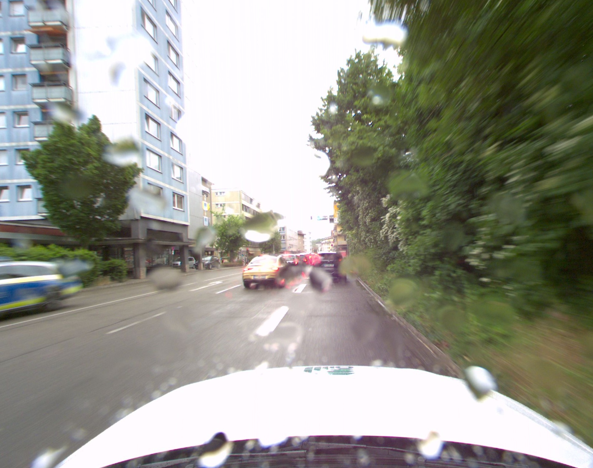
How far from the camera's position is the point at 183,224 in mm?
30881

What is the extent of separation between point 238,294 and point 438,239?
8.14m

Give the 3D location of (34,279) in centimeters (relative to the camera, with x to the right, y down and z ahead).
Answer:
(-715, 126, 904)

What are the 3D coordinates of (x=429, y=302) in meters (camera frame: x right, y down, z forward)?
(2.42, 1.24, 5.23)

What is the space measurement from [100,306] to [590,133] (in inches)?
457

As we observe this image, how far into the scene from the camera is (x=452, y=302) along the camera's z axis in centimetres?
469

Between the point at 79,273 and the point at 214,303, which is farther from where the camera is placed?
the point at 79,273

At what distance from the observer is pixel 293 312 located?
7.81 meters

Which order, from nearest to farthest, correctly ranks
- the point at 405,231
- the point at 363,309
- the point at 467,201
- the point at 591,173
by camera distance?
the point at 591,173
the point at 467,201
the point at 405,231
the point at 363,309

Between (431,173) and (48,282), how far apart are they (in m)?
10.8

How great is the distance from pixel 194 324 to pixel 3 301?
5.29m

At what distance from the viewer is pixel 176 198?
30253mm

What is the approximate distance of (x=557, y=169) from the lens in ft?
8.15

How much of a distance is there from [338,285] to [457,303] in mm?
10111

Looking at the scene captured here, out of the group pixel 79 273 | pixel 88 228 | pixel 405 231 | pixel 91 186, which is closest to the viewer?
pixel 405 231

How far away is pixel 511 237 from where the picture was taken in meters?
3.19

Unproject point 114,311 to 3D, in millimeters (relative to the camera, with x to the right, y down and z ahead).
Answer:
(-4999, 2162, 8828)

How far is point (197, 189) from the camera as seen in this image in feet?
113

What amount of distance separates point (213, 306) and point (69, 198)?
48.7ft

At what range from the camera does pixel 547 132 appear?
2337 mm

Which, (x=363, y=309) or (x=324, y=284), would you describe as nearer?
(x=363, y=309)

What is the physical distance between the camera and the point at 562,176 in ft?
7.96

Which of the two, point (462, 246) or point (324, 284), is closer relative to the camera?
point (462, 246)
